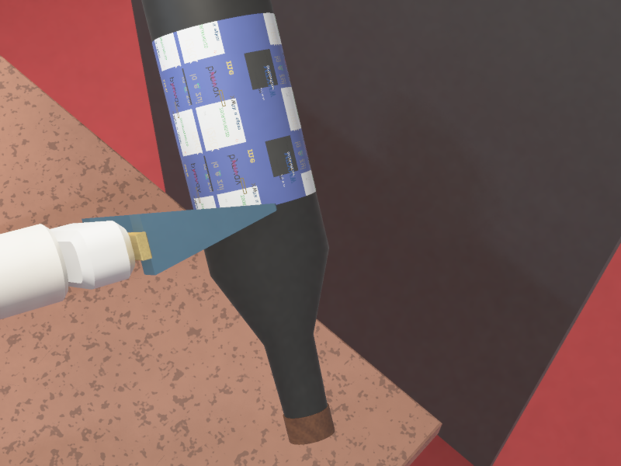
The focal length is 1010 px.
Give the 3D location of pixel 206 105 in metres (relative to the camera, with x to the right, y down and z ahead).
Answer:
(-0.060, -0.074, 0.584)

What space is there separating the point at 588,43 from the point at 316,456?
1.432ft

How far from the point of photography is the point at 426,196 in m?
1.250

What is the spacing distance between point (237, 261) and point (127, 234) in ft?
0.266

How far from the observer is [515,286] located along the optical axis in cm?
124.1

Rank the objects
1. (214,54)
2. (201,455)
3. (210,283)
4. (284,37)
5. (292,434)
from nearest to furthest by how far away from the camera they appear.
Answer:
1. (214,54)
2. (292,434)
3. (201,455)
4. (210,283)
5. (284,37)

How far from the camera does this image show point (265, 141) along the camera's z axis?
58.8 centimetres

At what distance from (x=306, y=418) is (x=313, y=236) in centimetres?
11.4

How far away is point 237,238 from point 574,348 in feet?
4.485

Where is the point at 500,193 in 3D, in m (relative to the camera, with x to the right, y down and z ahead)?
(0.212, -0.044, 1.132)

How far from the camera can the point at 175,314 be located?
975mm

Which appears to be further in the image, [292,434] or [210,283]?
[210,283]

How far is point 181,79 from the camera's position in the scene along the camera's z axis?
58.8cm

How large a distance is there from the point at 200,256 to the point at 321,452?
23.3 centimetres

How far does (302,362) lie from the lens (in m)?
0.623

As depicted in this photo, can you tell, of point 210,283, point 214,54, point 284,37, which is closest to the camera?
point 214,54

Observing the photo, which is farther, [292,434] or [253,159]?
[292,434]

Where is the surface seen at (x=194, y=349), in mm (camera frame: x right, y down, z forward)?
(-110, 110, 957)

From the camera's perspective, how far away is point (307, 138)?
53.98 inches

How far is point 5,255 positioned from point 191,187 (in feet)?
0.401

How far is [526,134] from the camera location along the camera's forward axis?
1.029 metres

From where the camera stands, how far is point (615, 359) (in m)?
1.830
